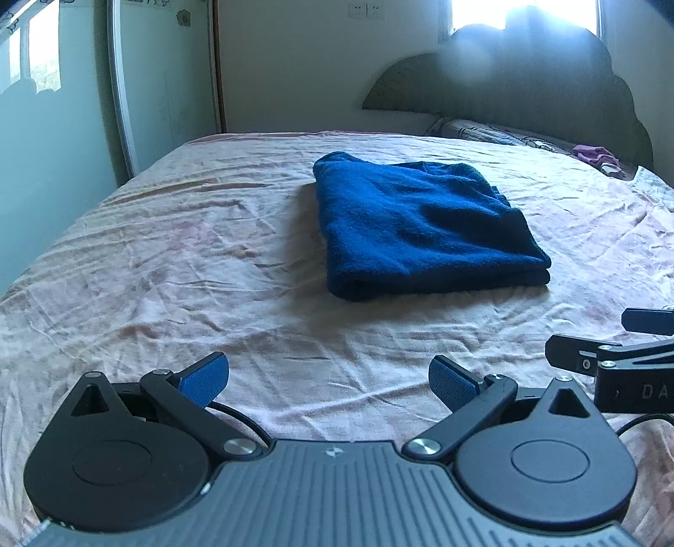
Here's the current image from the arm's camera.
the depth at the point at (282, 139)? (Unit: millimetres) Roughly 652 mm from the viewpoint.
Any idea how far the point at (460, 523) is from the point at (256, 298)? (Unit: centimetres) Around 21.1 cm.
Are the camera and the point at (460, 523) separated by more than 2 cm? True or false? True.
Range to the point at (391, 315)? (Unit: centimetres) 21.6 cm.
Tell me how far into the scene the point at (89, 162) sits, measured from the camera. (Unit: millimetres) Roughly 635 mm.
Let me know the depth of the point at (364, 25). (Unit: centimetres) It's roughly 111.1 cm from the lens.
